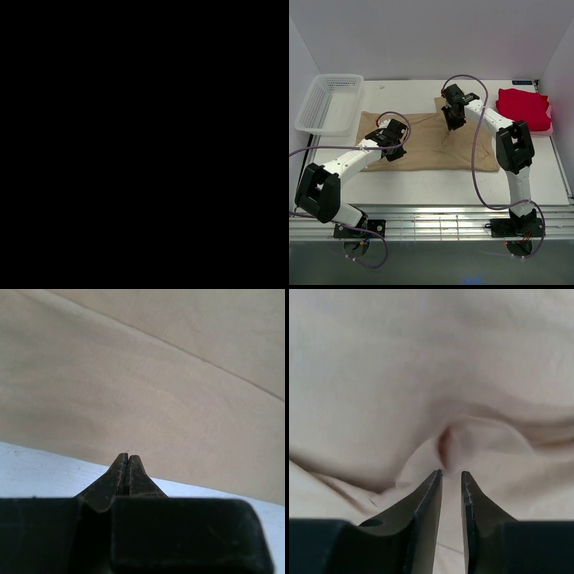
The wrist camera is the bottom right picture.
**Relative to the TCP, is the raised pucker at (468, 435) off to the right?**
Yes.

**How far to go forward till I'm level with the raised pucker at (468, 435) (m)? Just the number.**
0.048

